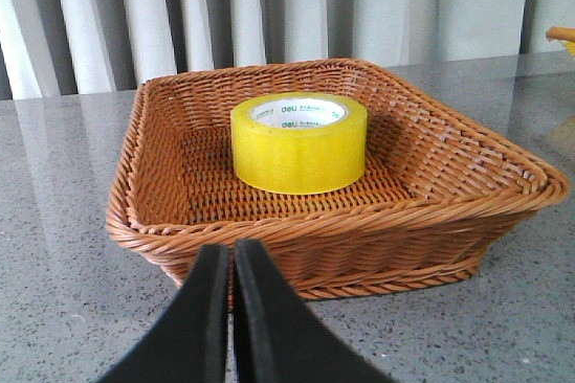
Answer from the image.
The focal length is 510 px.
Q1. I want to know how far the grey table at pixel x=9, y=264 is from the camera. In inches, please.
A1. About 13.6 inches from the camera.

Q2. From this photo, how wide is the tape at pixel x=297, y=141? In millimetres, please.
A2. About 105 millimetres across.

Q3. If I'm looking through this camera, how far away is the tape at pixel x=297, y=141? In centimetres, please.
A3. Roughly 37.0 centimetres from the viewpoint.

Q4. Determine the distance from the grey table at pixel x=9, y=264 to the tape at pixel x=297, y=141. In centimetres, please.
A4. Just about 21.4 centimetres.

